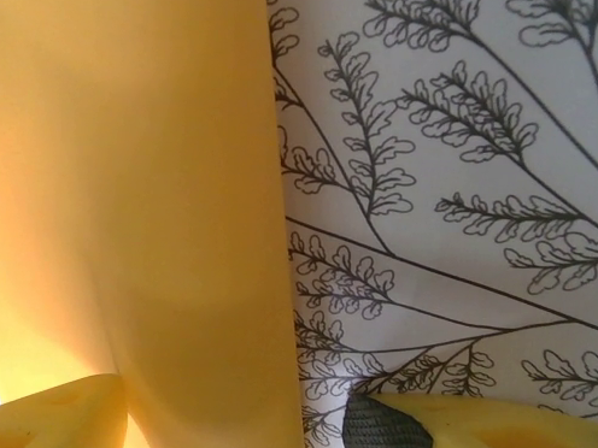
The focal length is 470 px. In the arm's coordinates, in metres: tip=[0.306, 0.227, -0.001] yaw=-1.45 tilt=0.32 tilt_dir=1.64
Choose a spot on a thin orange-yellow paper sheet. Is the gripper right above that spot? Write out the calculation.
Thin orange-yellow paper sheet: at (71, 77)
Where the gripper would land: (256, 392)
Error right in the picture ≈ -0.027 m
Error up in the picture ≈ 0.061 m
Picture right, in the arm's axes = (cos(yaw), sin(yaw)) = (cos(-1.45), sin(-1.45)) = (0.121, -0.993)
Picture up, in the arm's axes = (-sin(yaw), cos(yaw)) = (0.993, 0.121)
Move = error right × picture right + error up × picture up = -0.027 × (0.121, -0.993) + 0.061 × (0.993, 0.121) = (0.057, 0.034) m
Goal = tip + move = (0.306, 0.227) + (0.057, 0.034) = (0.363, 0.261) m
Distance to move = √(0.057² + 0.034²) = 0.066 m
Lined up (within 0.02 m)? 0.066 ≥ 0.02, so no
